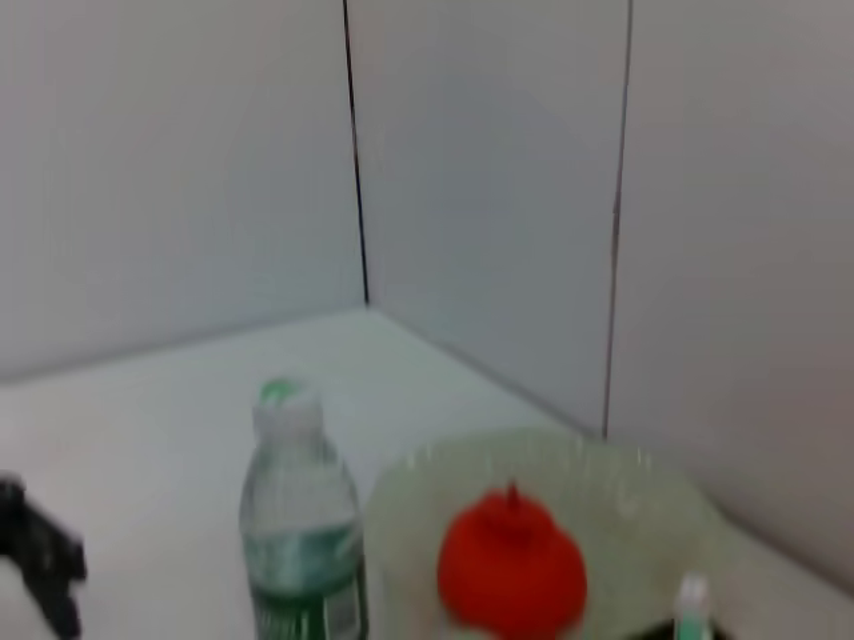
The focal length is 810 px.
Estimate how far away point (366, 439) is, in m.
0.677
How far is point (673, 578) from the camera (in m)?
0.471
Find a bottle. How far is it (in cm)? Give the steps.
Pixel: (300, 526)
Endpoints: (240, 516), (356, 506)
Size in pixels = √((356 - 240)² + (516 - 506)²) = 116 px
Actual size ≈ 5.5 cm
Distance from the camera = focal length × actual size / size in pixels = 810 × 5.5 / 116 = 38.4 cm
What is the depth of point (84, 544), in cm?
55.6
